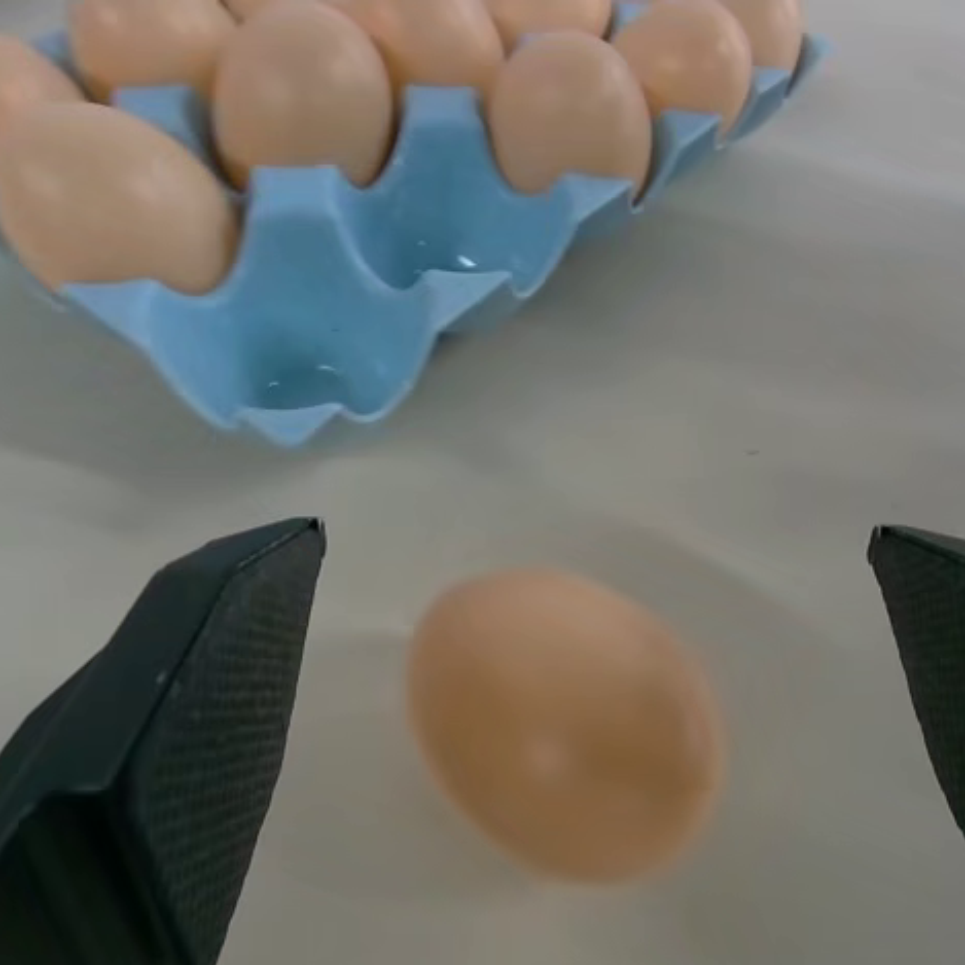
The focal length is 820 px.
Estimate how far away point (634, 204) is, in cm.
20.8
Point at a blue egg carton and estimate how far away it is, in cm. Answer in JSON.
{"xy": [342, 293], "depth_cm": 17.3}
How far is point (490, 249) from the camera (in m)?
0.193
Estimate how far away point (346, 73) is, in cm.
17.9
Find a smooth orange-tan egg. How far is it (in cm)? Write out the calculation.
Location: (566, 112)
Endpoints: (488, 113), (646, 110)
Span in pixels = √((646 − 488)² + (113 − 110)²) = 158 px
True span ≈ 3.7 cm
Depth = focal length × true span ÷ span in pixels = 820 × 3.7 ÷ 158 = 19.2 cm
